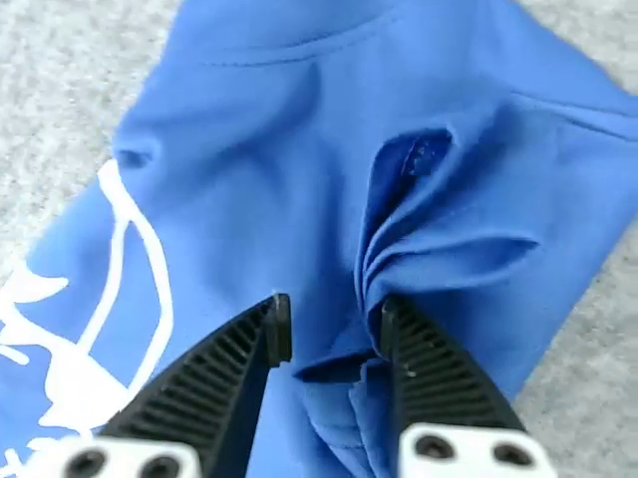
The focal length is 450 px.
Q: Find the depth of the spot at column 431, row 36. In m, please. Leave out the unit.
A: 0.128
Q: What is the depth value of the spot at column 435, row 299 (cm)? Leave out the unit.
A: 12.7
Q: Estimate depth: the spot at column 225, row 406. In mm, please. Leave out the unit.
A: 89
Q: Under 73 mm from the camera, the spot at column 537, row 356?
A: no
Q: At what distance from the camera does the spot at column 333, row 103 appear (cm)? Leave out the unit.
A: 13.4
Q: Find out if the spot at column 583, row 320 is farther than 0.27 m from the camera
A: no
